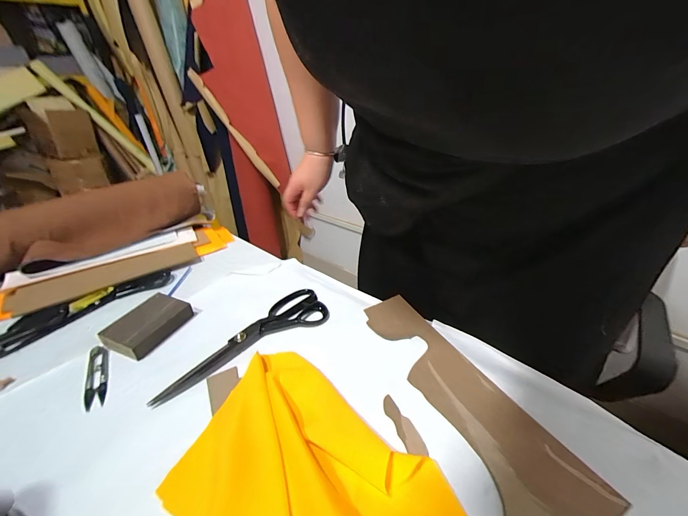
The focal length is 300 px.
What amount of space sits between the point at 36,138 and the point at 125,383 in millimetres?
2282

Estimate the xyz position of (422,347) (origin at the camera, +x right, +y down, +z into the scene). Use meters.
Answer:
(0.104, 0.119, 0.397)

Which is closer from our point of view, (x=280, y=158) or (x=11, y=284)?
(x=11, y=284)

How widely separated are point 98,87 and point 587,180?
8.686 ft

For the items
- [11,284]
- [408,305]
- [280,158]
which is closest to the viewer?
[408,305]

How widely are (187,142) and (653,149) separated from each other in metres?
1.896

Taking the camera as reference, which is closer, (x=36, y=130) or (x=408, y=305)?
(x=408, y=305)

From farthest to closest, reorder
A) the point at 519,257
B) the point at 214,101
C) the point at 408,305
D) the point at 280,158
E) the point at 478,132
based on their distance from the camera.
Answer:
the point at 280,158 > the point at 214,101 > the point at 408,305 > the point at 519,257 > the point at 478,132

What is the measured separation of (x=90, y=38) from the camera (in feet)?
6.394

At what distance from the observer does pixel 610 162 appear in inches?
10.45

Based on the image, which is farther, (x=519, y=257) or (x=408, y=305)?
(x=408, y=305)

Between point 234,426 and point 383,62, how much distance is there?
36.1cm

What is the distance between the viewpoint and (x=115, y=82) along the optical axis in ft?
6.751

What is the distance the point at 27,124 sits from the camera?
1726 mm

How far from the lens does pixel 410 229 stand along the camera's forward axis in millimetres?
417

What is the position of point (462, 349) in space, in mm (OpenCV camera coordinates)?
(154, 118, 389)

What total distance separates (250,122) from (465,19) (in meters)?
1.400

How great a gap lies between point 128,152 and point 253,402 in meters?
2.206

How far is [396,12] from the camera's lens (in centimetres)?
21.8

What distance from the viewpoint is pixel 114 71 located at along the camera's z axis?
6.793 ft

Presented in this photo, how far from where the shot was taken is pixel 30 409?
14.37 inches

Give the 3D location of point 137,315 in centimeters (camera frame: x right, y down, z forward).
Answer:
(-30.5, 8.5, 44.4)

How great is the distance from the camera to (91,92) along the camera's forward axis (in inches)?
73.08
